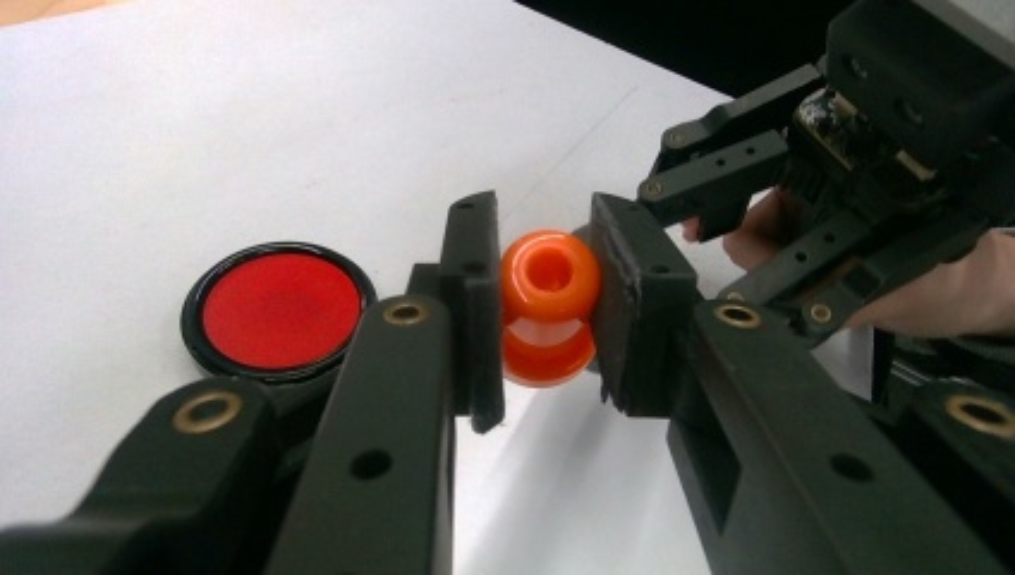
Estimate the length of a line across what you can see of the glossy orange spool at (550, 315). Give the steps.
Physical span ≈ 3.1 cm
Endpoints: (550, 231), (550, 384)
Span in pixels = 384 − 231 = 153 px
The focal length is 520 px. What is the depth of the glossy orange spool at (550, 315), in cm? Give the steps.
Distance = focal length × physical span ÷ span in pixels = 520 × 3.1 ÷ 153 = 10.5 cm
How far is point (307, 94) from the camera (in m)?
0.31
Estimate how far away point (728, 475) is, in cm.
7.2
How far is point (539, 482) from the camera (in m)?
0.18
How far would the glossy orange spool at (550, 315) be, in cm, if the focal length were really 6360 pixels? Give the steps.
Distance = focal length × physical span ÷ span in pixels = 6360 × 3.1 ÷ 153 = 128.9 cm
